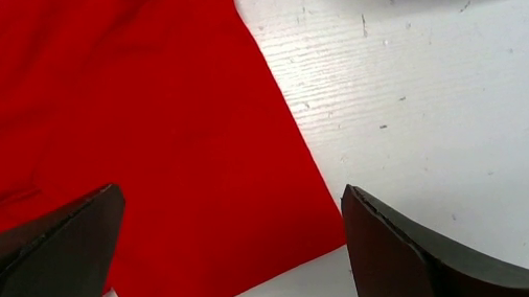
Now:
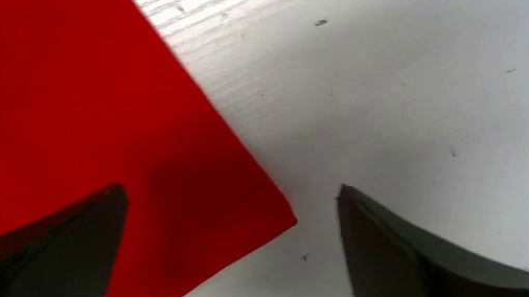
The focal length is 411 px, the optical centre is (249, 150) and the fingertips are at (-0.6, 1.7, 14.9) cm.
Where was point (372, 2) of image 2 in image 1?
[413, 121]
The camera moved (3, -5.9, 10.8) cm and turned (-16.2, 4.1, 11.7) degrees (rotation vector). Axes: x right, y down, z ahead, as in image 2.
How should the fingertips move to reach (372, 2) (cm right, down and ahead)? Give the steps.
Same point in image 1: (413, 121)
Lens distortion: small
Corrected for the turn = (413, 121) rotated by (16.2, -4.1, -11.7) degrees = (369, -31)
Disparity in y = -31 - 2 = -33 px
Pixels from centre = -31 - 150 = -181 px
Depth = (focal length × move down - pixels from centre × move ahead) / disparity = (411 × (-5.9) - (-181) × 10.8) / (-33) = (-2424.9 - (-1954.8)) / (-33) = -470.1 / (-33) = 14.2 cm
Right of the camera = (x - centre x) × depth / focal length = (372 - 249) × 14.2 / 411 = 4.2 cm
Down from the camera = (y - centre y) × depth / focal length = (2 - 150) × 14.2 / 411 = -5.1 cm
From the fingertips = (right, down, depth) - fingertips = (4.2, -5.1, 14.2) - (-0.6, 1.7, 14.9) = (4.8, -6.8, -0.7) cm
If I closed now, would that point be between the fingertips? no
